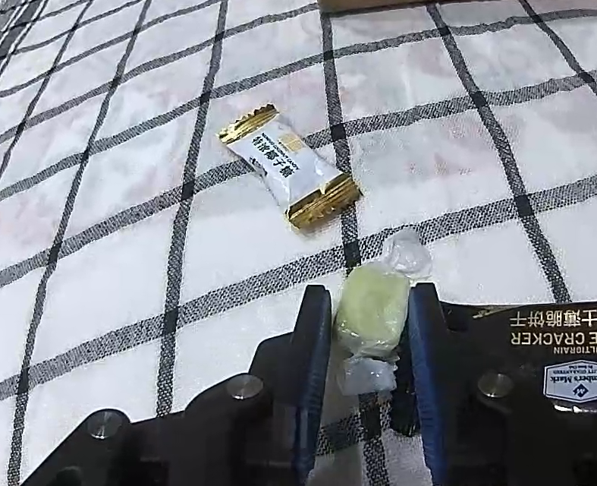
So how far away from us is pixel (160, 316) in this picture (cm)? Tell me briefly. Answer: Close to 14.5 cm.
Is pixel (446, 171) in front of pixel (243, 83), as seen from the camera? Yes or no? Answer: Yes.
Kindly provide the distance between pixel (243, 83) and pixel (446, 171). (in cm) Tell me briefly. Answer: Roughly 10.3 cm in a straight line.
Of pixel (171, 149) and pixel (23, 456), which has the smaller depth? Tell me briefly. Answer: Pixel (23, 456), it seems.
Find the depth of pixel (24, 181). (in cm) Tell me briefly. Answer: Roughly 19.5 cm from the viewpoint.
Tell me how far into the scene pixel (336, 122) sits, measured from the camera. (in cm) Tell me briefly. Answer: Roughly 17.8 cm from the viewpoint.
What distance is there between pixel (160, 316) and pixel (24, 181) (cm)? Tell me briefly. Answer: The distance is about 11.2 cm.
